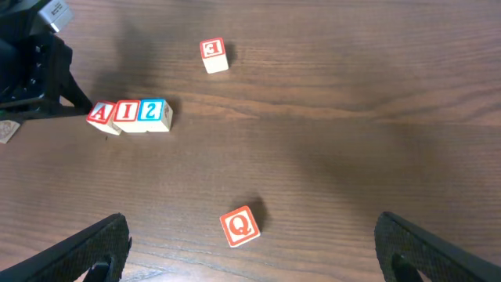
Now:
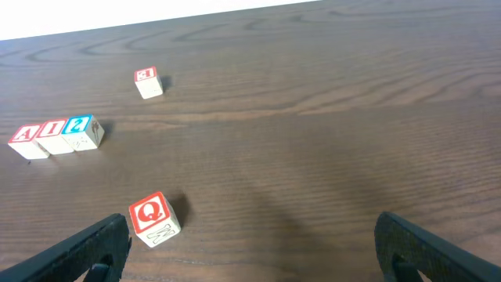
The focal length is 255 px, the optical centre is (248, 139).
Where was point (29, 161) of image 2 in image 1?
[106, 136]
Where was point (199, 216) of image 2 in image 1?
[275, 223]
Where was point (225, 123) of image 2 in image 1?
[297, 120]
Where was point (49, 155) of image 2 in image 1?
[123, 132]
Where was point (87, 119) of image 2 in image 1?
[160, 105]
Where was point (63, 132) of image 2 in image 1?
[139, 118]
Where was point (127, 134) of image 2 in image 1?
[196, 118]
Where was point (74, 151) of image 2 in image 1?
[147, 131]
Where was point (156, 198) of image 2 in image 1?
[244, 212]
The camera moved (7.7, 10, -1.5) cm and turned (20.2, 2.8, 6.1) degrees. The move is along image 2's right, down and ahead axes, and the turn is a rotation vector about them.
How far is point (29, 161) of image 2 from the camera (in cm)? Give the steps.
In image 1: (106, 136)
Lens distortion: small
With the camera's turn undone = (106, 136) rotated by (-20.2, -2.8, -6.1) degrees = (83, 249)
Disparity in y = 249 - 161 = 88 px
Pixels from centre = 249 - 139 = 110 px
Depth = (focal length · move down - pixels from centre · move ahead) / disparity = (255 · 10 - 110 · (-1.5)) / 88 = (2550 - (-165)) / 88 = 2715 / 88 = 30.9 cm
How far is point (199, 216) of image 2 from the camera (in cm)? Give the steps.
In image 1: (275, 223)
Lens distortion: small
With the camera's turn undone = (275, 223) rotated by (-20.2, -2.8, -6.1) degrees = (283, 337)
Disparity in y = 337 - 216 = 121 px
Pixels from centre = 337 - 139 = 198 px
Depth = (focal length · move down - pixels from centre · move ahead) / disparity = (255 · 10 - 198 · (-1.5)) / 121 = (2550 - (-297)) / 121 = 2847 / 121 = 23.5 cm
